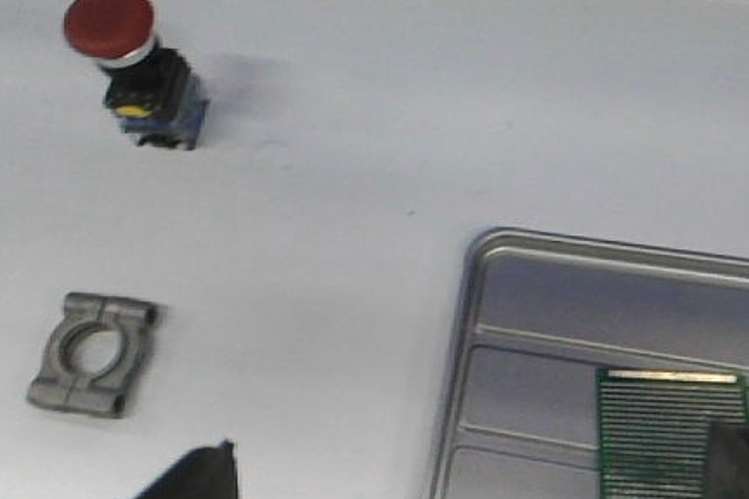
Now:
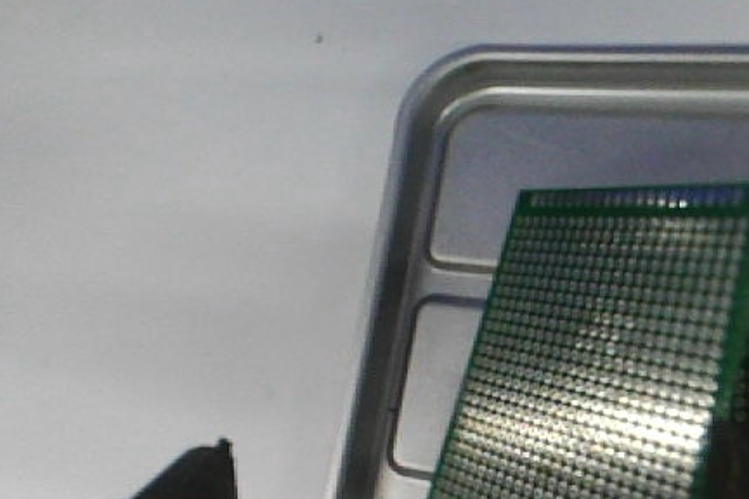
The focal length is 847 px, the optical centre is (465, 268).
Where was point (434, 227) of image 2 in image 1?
[479, 311]
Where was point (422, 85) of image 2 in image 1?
[476, 241]
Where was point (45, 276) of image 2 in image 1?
[238, 323]
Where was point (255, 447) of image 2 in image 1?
[373, 419]
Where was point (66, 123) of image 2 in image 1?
[251, 240]
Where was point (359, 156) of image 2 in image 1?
[436, 273]
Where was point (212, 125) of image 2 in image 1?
[348, 250]
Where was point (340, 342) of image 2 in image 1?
[426, 365]
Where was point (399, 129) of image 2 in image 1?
[462, 261]
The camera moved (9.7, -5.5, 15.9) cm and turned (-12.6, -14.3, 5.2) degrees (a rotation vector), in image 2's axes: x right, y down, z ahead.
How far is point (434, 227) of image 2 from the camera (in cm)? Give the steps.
Same point in image 1: (479, 311)
Lens distortion: small
With the camera's turn undone = (479, 311) rotated by (12.6, 14.3, -5.2) degrees = (693, 109)
Disparity in x = 693 - 434 = 259 px
Pixels from centre = 693 - 465 = 228 px
Depth = (focal length · move right - pixels from centre · move ahead) / disparity = (847 · 9.7 - 228 · 15.9) / 259 = (8215.9 - 3625.2) / 259 = 4590.7 / 259 = 17.7 cm
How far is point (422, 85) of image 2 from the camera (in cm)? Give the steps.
Same point in image 1: (476, 241)
Lens distortion: small
With the camera's turn undone = (476, 241) rotated by (12.6, 14.3, -5.2) degrees = (686, 34)
Disparity in x = 686 - 422 = 264 px
Pixels from centre = 686 - 465 = 221 px
Depth = (focal length · move right - pixels from centre · move ahead) / disparity = (847 · 9.7 - 221 · 15.9) / 264 = (8215.9 - 3513.9) / 264 = 4702 / 264 = 17.8 cm
